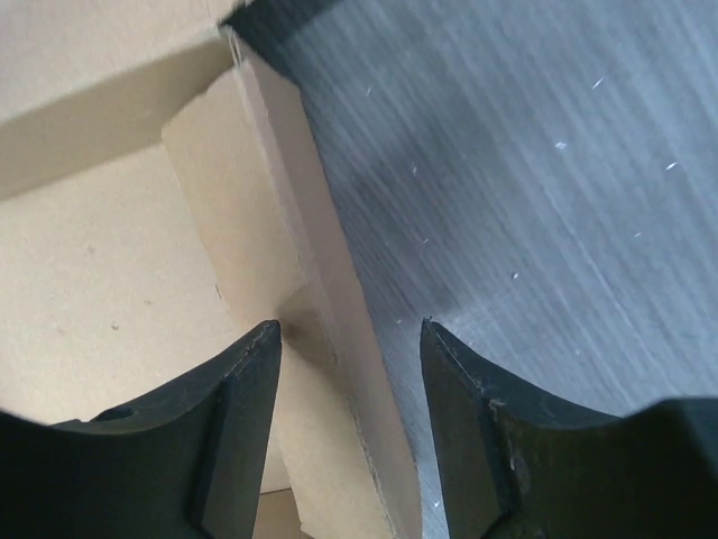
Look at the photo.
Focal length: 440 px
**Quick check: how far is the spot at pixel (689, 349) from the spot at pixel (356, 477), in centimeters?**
approx. 14.9 cm

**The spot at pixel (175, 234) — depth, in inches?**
approx. 7.7 in

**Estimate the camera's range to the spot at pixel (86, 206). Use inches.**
approx. 7.7 in

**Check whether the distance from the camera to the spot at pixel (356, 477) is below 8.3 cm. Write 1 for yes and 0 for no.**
0

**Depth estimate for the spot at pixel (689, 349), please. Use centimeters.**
approx. 18.3 cm

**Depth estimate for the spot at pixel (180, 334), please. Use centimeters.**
approx. 20.8 cm

